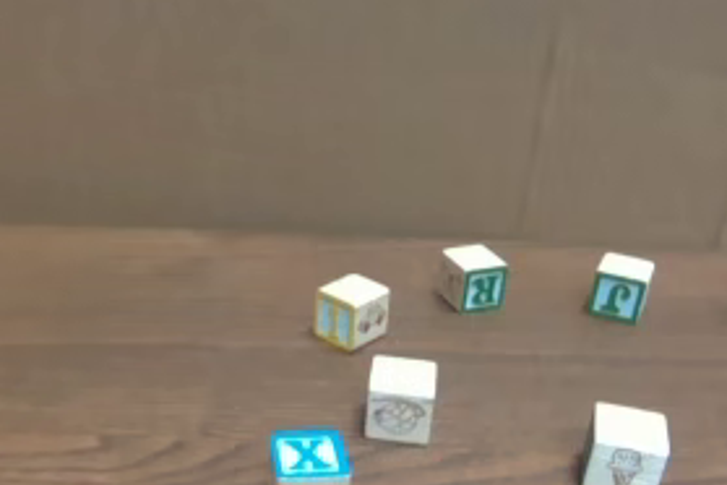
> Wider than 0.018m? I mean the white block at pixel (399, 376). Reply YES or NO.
YES
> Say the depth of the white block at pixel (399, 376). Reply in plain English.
0.399m.
